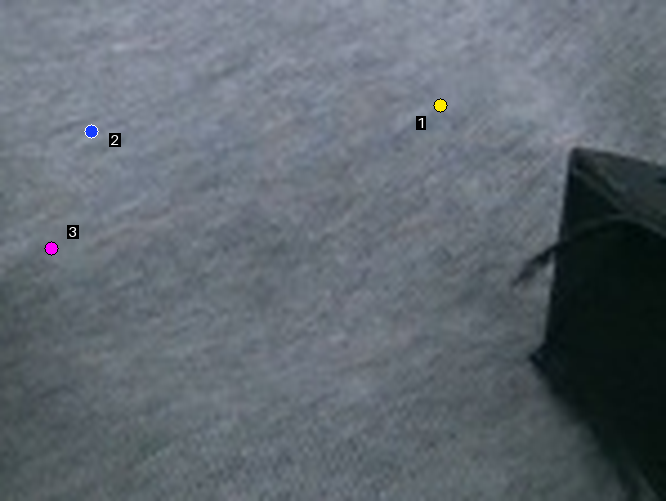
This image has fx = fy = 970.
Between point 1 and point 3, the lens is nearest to point 3.
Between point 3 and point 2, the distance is 0.5 inches.
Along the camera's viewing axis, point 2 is 3.9 inches out.
